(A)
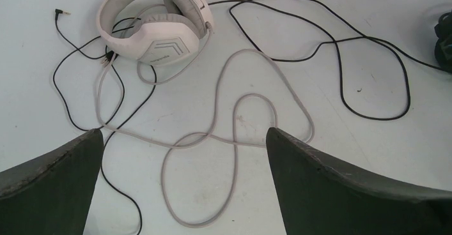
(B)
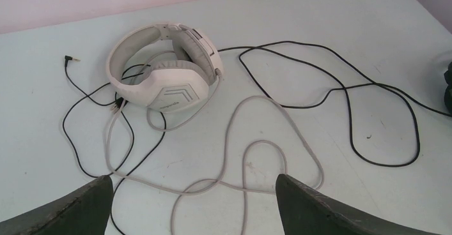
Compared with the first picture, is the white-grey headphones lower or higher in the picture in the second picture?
Lower.
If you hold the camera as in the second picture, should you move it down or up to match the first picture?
Down.
